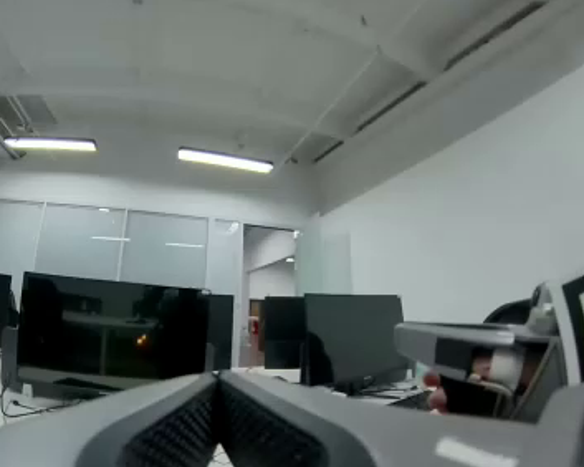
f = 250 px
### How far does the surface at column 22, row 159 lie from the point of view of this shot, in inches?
83.0 inches

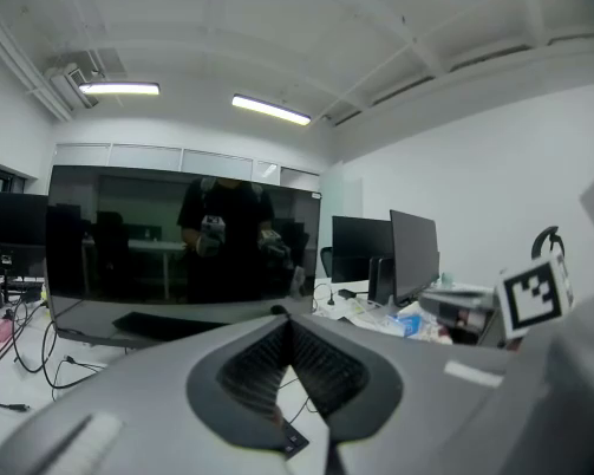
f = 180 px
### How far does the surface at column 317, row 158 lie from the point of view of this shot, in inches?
133.0 inches

